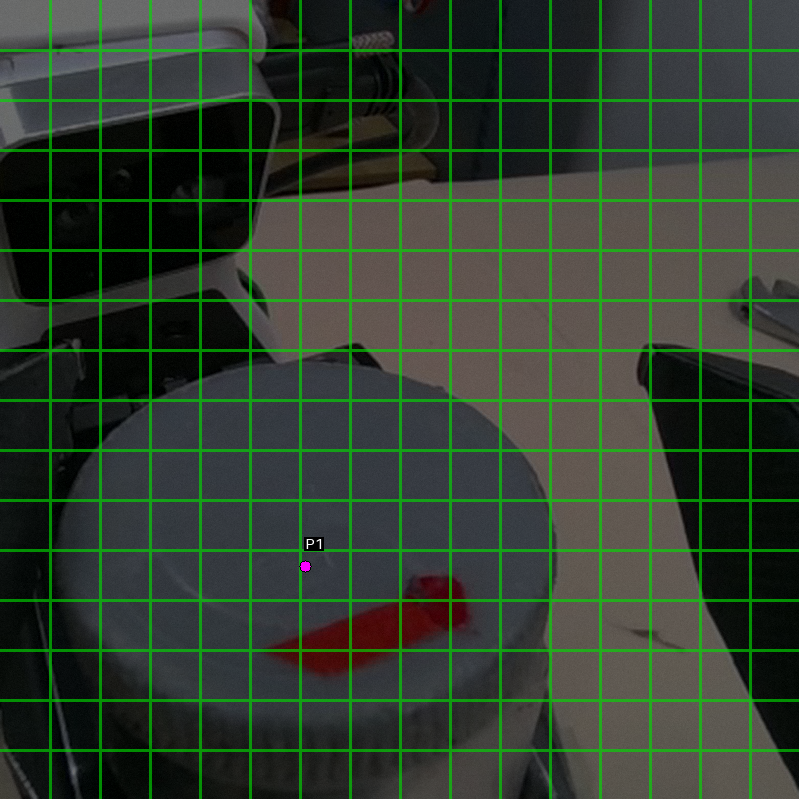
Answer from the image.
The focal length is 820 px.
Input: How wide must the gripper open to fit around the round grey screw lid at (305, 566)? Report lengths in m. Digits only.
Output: 0.044
